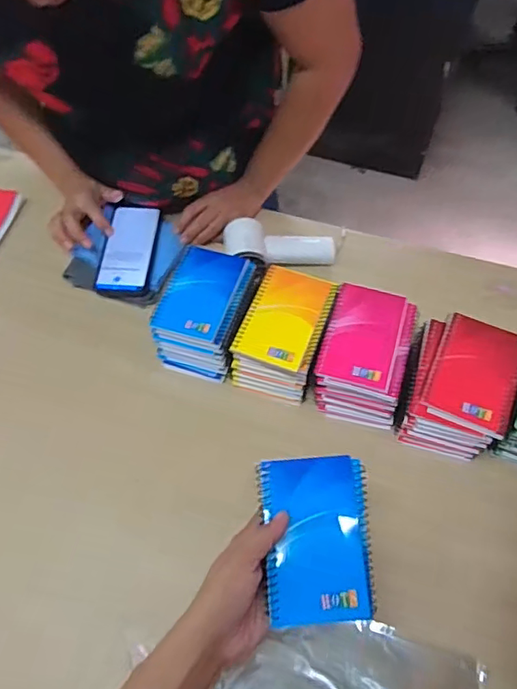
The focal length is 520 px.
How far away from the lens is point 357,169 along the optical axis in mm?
2445

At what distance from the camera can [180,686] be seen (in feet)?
1.28

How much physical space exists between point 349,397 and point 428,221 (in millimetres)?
2118

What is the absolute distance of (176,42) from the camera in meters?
0.60

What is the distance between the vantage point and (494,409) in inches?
22.96

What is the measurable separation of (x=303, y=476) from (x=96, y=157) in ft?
1.82

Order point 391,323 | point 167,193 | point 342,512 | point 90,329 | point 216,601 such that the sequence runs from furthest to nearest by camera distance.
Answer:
point 90,329, point 167,193, point 391,323, point 342,512, point 216,601

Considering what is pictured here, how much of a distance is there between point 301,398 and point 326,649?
0.930 ft

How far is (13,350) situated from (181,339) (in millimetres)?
322

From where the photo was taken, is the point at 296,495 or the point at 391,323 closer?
the point at 296,495

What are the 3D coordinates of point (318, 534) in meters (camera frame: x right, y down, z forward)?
(0.053, 0.170, 0.462)

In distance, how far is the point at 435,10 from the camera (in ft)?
6.21

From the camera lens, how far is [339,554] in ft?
1.50

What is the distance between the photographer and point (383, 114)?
7.344 ft

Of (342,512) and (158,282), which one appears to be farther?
(158,282)

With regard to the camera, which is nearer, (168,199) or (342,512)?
(342,512)

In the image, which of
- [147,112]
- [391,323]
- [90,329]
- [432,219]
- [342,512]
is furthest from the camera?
[432,219]

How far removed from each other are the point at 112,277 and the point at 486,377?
1.736 feet

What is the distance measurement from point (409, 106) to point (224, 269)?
1867mm

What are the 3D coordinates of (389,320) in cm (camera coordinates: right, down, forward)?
(16.0, -2.9, 63.6)

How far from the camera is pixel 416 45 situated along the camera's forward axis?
2008 mm

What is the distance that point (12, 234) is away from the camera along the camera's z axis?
0.85 meters

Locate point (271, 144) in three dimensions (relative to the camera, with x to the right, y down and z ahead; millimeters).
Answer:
(20, -306, 790)
